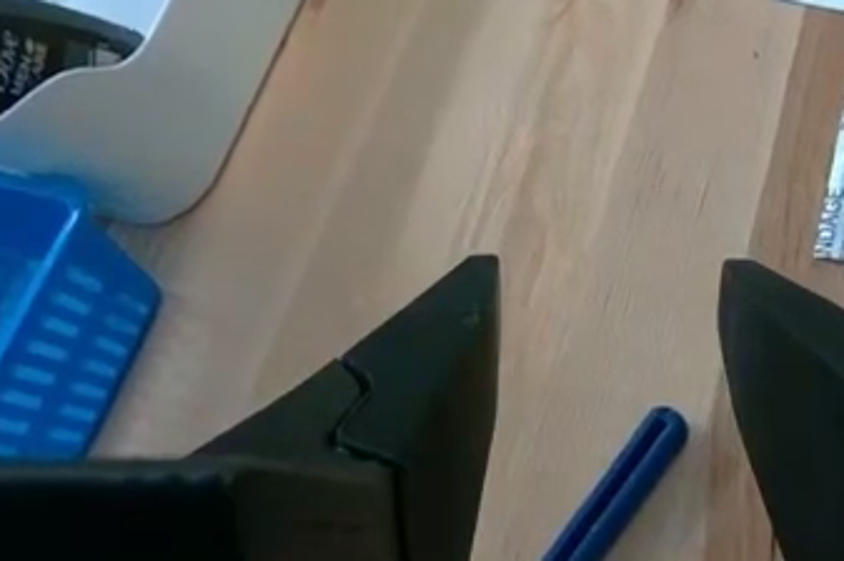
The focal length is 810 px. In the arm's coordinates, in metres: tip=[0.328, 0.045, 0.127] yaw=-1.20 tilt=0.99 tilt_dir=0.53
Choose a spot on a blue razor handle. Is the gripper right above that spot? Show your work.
Blue razor handle: pixel (612, 499)
Going straight down, the gripper lands at: (691, 512)
Gap right in the image: about -0.018 m
Gap up in the image: about 0.003 m
Image right, in the arm's axes = (cos(yaw), sin(yaw)) = (cos(-1.20), sin(-1.20)) = (0.362, -0.932)
Image up, in the arm's axes = (-sin(yaw), cos(yaw)) = (0.932, 0.362)
Move = gap right * image right + gap up * image up = -0.018 * (0.362, -0.932) + 0.003 * (0.932, 0.362) = (-0.004, 0.018) m
New position = tip + move = (0.328, 0.045) + (-0.004, 0.018) = (0.324, 0.063) m
Length of the move = sqrt((-0.004)^2 + 0.018^2) = 0.018 m
Lined up (within 0.02 m)? 0.018 < 0.02, so yes
